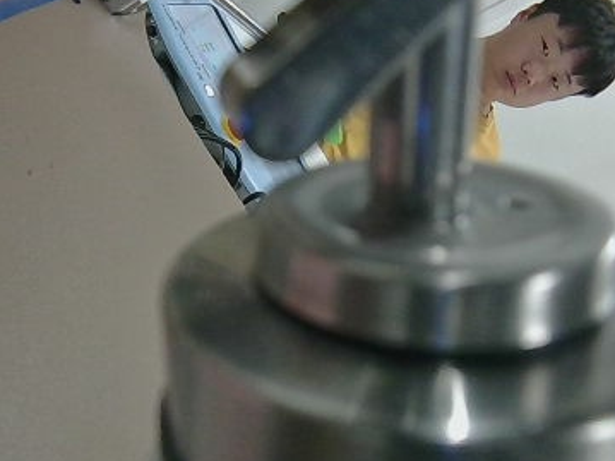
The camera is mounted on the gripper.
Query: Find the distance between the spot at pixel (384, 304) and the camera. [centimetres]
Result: 17.6 centimeters, roughly.
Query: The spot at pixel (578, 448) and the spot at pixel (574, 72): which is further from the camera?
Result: It would be the spot at pixel (574, 72).
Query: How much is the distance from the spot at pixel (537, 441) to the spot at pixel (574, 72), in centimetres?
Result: Around 149.0 centimeters, point to point.
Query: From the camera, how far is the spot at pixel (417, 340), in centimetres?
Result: Depth: 17.7 centimeters.
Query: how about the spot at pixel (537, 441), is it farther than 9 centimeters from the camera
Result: yes
